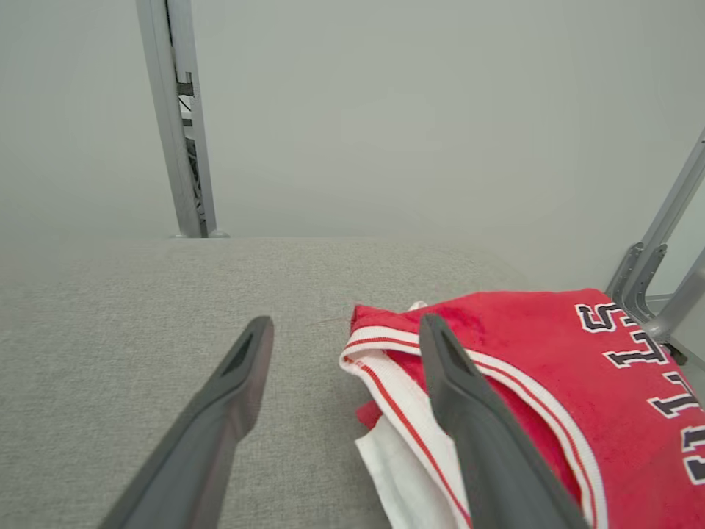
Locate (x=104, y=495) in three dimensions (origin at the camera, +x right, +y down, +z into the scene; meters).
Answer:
(-0.115, 0.108, 0.161)

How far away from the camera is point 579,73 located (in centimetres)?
59.2

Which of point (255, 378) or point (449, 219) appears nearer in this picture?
point (255, 378)

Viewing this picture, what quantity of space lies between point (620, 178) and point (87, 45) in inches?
37.02

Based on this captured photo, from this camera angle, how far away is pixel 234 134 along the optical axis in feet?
1.88

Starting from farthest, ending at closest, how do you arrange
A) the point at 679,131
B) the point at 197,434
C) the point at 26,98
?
the point at 679,131 > the point at 26,98 > the point at 197,434

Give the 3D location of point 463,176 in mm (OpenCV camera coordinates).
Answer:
(204, -161, 674)

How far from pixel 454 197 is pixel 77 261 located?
59.7cm

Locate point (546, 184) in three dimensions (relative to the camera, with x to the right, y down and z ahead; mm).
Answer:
(373, -153, 706)

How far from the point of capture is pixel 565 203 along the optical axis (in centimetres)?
74.0

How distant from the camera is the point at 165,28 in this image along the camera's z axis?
18.71 inches

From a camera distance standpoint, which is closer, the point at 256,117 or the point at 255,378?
the point at 255,378

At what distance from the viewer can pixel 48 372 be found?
211mm

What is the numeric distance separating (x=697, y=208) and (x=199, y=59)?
3.172 ft

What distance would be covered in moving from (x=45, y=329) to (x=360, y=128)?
50.1cm

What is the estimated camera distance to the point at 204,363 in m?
0.23

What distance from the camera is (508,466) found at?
0.06 meters

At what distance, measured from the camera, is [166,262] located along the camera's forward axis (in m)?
0.34

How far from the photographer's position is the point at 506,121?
624mm

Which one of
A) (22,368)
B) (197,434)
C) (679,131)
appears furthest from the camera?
(679,131)

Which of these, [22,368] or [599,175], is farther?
[599,175]

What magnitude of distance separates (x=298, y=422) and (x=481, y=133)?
58.7 cm

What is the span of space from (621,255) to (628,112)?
13.80 inches
